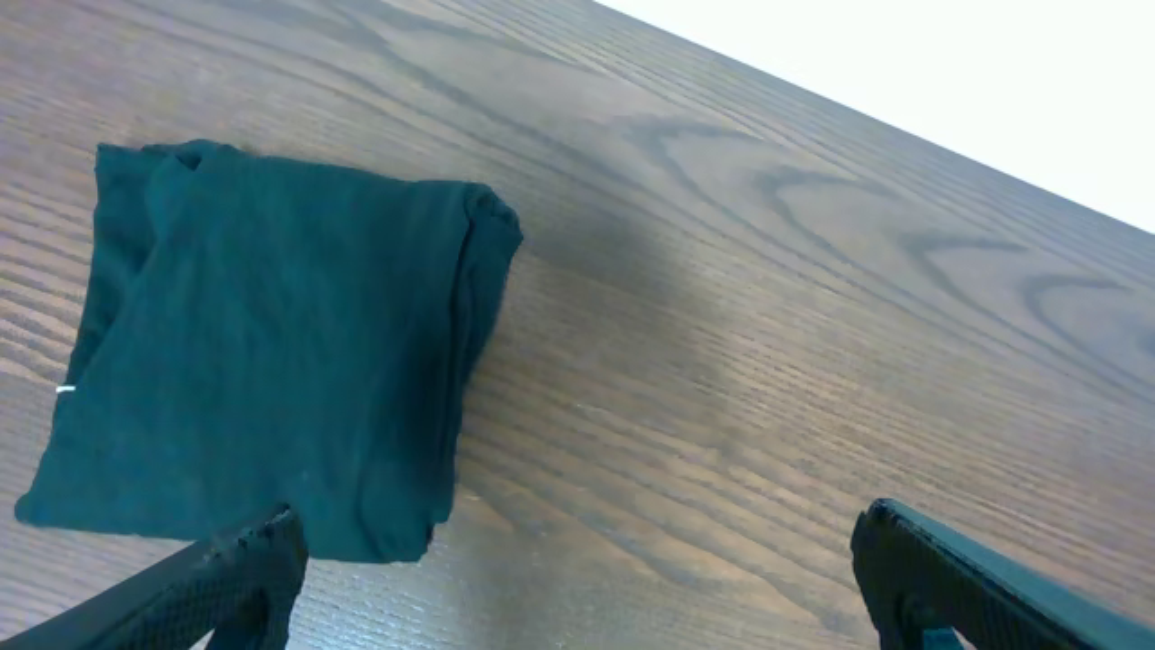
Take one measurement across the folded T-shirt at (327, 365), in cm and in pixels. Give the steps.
Actual span ≈ 17.0 cm
Edges: (81, 326), (466, 387)
Span in pixels = √((466 − 81)² + (387 − 326)²) = 390 px
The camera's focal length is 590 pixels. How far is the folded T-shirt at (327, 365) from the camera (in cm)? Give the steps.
Distance from the camera = focal length × actual span / span in pixels = 590 × 17.0 / 390 = 25.7 cm
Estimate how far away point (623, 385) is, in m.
0.313
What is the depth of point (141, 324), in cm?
25.2
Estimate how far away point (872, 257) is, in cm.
38.4
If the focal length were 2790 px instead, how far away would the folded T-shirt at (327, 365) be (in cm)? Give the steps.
Distance from the camera = focal length × actual span / span in pixels = 2790 × 17.0 / 390 = 121.6 cm
